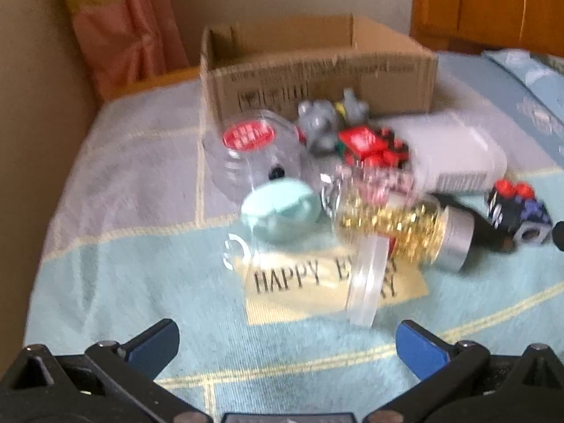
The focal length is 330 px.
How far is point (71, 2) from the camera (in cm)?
43.7
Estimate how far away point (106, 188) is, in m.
0.280
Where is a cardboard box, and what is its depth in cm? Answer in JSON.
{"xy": [275, 63], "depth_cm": 26.6}
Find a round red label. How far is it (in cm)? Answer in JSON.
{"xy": [256, 134], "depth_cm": 25.9}
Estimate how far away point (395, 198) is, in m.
0.206
